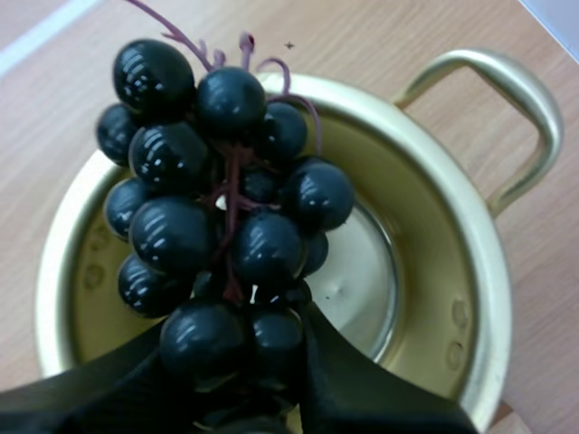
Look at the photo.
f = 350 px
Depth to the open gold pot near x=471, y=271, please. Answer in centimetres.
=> 11.6 centimetres.
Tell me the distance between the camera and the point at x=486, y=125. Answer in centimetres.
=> 19.3 centimetres.
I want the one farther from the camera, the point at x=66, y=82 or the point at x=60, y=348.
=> The point at x=66, y=82.
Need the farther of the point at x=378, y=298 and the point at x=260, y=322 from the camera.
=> The point at x=378, y=298.
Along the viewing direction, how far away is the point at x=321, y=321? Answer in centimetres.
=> 10.2 centimetres.
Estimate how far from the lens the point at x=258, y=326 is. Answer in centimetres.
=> 8.9 centimetres.
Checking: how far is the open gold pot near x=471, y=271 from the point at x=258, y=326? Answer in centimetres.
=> 7.4 centimetres.
